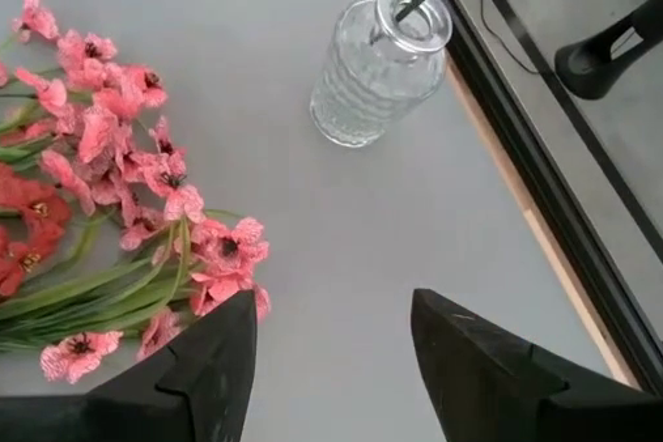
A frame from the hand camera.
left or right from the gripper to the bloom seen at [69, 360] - Left.
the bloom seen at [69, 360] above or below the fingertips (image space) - Below.
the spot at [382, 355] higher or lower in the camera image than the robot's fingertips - Lower.
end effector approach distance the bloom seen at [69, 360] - 60 mm.
